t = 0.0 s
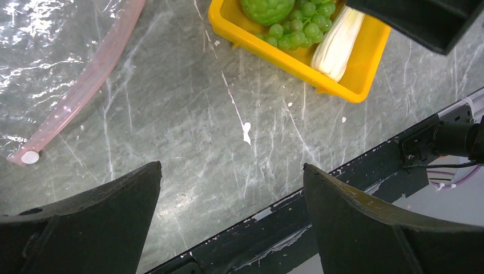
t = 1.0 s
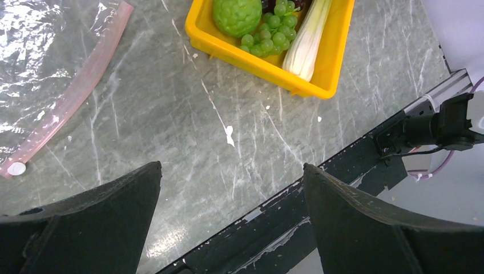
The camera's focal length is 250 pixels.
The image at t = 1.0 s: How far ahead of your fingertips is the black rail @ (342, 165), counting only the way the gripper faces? 17.3cm.
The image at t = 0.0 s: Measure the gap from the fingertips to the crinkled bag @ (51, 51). 28.1cm.
